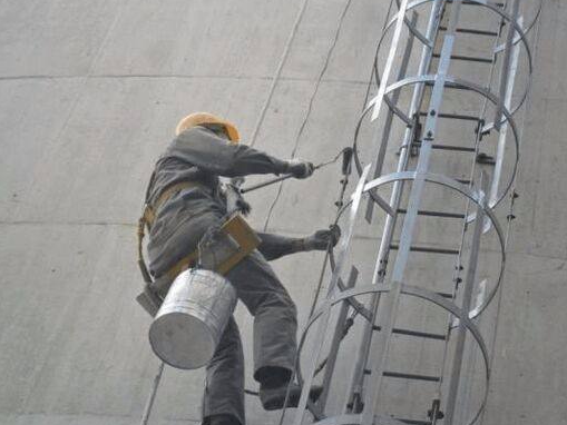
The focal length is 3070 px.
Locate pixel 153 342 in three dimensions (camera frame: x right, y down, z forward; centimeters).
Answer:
(-62, 62, 1467)

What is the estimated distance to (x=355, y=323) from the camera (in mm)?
17468

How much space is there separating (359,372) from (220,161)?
1448mm

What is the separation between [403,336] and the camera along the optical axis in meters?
17.2

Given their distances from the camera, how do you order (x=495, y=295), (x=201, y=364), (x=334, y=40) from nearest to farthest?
(x=201, y=364) < (x=495, y=295) < (x=334, y=40)

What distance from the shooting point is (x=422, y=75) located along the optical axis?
1832cm

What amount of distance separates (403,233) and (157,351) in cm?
132

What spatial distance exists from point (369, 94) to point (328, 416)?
5259mm

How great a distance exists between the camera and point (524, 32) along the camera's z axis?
1961 cm

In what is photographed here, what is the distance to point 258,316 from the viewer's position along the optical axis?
16018mm

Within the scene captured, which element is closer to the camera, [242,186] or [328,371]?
[328,371]

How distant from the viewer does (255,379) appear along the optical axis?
15.8 m

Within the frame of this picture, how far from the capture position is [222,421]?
1540 centimetres

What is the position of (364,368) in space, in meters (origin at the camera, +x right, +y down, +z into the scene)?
(0.42, 0.81, 15.90)

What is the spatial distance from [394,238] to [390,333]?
4736mm

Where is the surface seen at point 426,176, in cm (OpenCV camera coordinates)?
(71, -18, 1531)

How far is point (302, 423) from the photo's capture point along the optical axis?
48.3ft

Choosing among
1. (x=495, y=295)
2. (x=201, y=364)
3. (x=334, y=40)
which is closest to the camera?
(x=201, y=364)

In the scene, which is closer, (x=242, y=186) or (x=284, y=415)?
(x=284, y=415)

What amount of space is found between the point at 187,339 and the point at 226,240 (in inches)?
48.0

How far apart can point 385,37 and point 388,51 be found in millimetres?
320

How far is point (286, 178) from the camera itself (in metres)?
18.0
